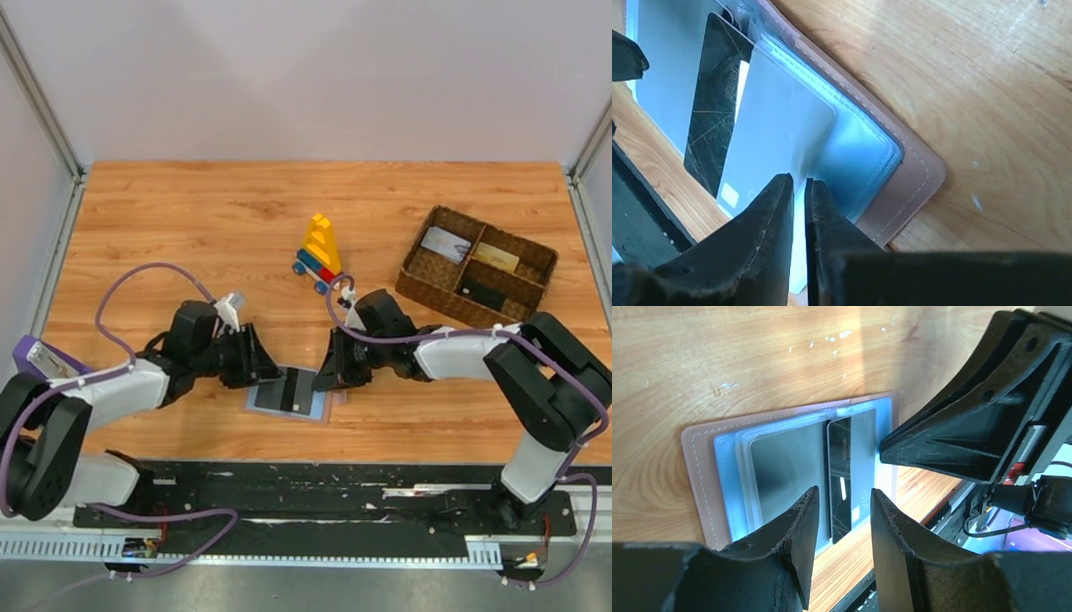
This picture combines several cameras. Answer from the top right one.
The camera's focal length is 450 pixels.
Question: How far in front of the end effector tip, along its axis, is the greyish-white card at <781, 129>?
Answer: 15 mm

